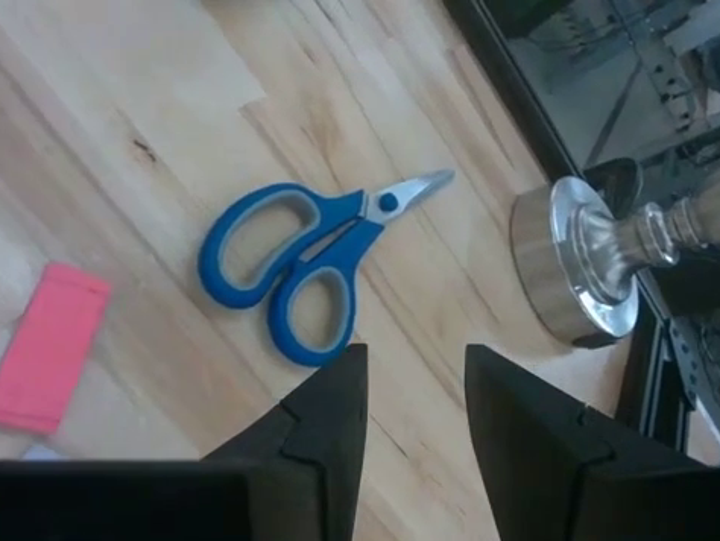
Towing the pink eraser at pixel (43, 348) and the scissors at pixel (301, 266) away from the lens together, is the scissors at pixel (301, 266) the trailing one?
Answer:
no
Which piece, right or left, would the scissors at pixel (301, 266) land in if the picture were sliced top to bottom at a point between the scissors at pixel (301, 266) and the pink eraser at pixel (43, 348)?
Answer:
right
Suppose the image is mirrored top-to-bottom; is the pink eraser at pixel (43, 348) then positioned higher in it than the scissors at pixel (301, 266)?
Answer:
yes
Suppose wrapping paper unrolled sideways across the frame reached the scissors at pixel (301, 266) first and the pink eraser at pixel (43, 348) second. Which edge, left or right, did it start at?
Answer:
right
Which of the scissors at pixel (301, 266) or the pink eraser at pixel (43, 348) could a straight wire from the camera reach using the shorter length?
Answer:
the pink eraser
